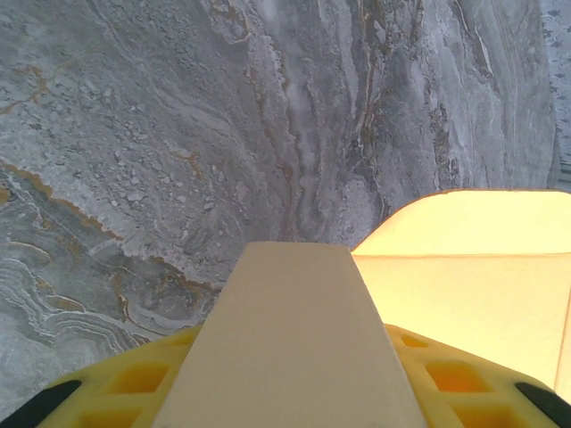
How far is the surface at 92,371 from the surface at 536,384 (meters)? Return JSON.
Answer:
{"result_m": 0.082}
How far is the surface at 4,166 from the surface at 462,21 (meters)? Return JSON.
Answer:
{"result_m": 0.332}
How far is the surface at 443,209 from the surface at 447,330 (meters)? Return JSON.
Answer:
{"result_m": 0.064}
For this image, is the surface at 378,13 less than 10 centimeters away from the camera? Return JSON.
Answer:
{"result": false}
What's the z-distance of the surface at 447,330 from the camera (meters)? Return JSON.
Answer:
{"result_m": 0.158}
